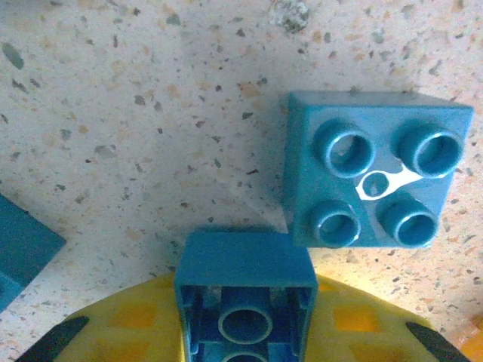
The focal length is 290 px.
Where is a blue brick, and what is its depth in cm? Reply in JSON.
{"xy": [29, 244], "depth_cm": 7.8}
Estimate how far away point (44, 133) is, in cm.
7.4
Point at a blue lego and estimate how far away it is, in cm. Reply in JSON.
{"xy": [245, 286], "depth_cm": 6.8}
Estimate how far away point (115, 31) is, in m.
0.07
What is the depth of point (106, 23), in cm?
6.4
